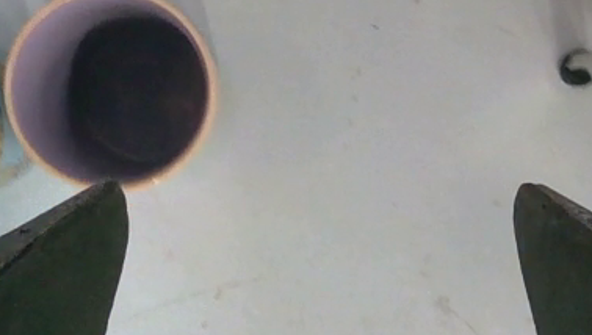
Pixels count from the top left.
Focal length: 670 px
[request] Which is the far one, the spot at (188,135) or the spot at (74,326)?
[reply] The spot at (188,135), it's more distant.
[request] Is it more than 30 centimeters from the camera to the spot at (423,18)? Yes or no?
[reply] yes
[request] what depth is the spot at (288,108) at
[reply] The camera is 40.2 centimeters from the spot at (288,108).
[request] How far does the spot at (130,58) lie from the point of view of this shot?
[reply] Its depth is about 38.6 centimeters.
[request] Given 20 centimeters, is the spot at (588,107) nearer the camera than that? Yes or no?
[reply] no
